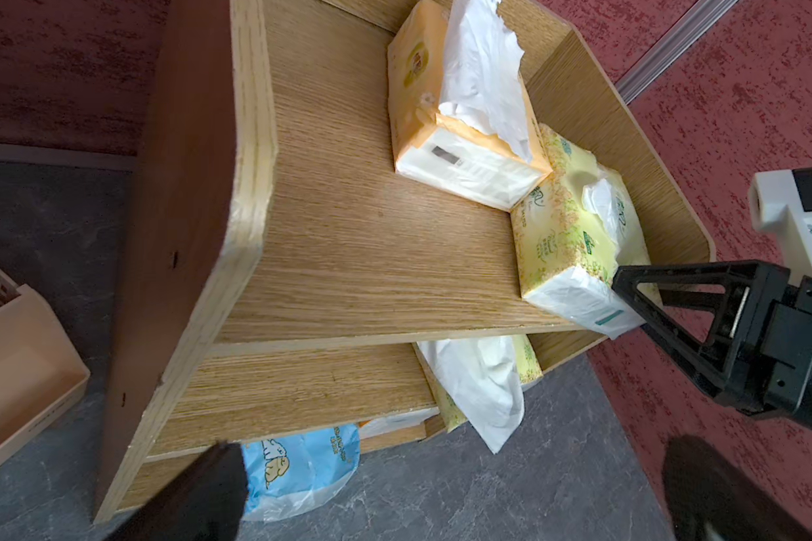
In gripper terms, how much left/right and up/down until the tool tip points at the blue pack near column 300, row 469?
Options: right: 137 mm, then up: 278 mm | left: 137 mm, then down: 278 mm | right: 137 mm, then down: 278 mm | left: 137 mm, then up: 278 mm
left: 137 mm, then down: 278 mm
How deep is the blue pack near column 300, row 469 relative to the fingertips, in the gripper's pointing direction?
Options: 404 mm | 189 mm
189 mm
